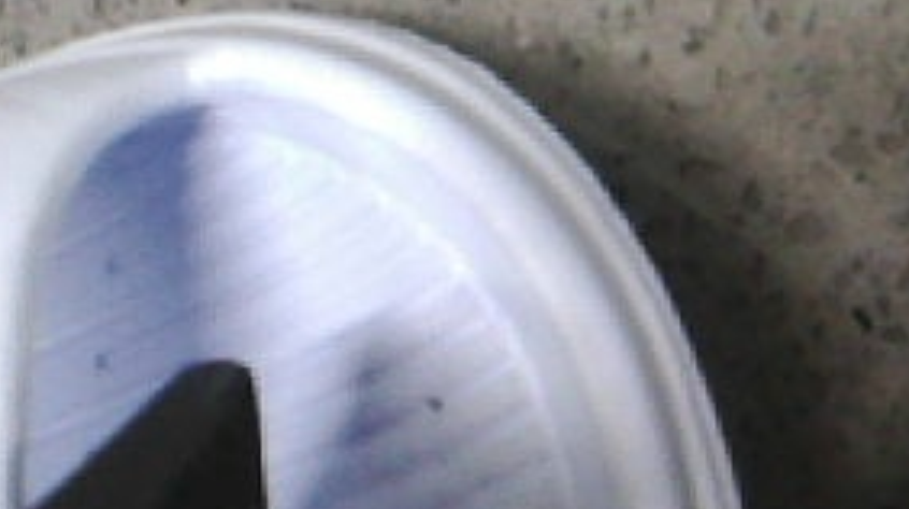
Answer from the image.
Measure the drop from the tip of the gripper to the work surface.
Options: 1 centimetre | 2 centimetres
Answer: 2 centimetres
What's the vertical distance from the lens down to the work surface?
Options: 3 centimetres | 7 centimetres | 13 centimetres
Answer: 13 centimetres
